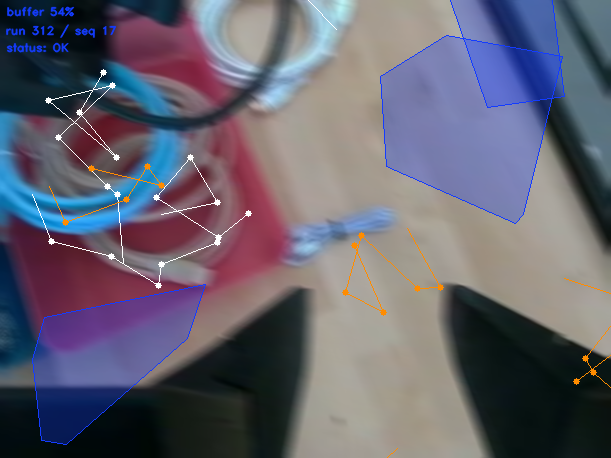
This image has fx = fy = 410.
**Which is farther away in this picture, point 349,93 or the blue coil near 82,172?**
point 349,93

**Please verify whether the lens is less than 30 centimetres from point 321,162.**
no

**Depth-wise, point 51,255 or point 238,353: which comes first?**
point 238,353

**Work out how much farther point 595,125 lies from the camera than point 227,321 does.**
about 106.2 centimetres

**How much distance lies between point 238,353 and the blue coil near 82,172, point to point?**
about 33.6 centimetres

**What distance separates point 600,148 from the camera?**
about 140.9 centimetres

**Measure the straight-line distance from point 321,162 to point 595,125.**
about 149.7 centimetres

